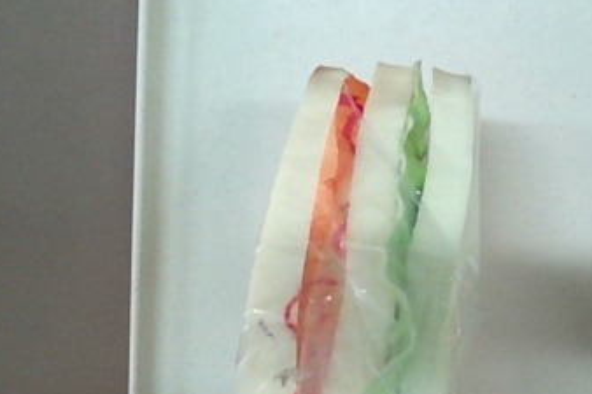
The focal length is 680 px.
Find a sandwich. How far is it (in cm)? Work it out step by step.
Position in the image: (366, 253)
Edges: (240, 353), (453, 385)
Size in the image = √((453 - 240)² + (385 - 353)²) = 215 px
Actual size ≈ 4.3 cm
Depth = focal length · actual size / size in the image = 680 · 4.3 / 215 = 13.6 cm
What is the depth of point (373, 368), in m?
0.131
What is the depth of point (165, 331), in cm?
27.2
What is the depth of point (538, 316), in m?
0.251
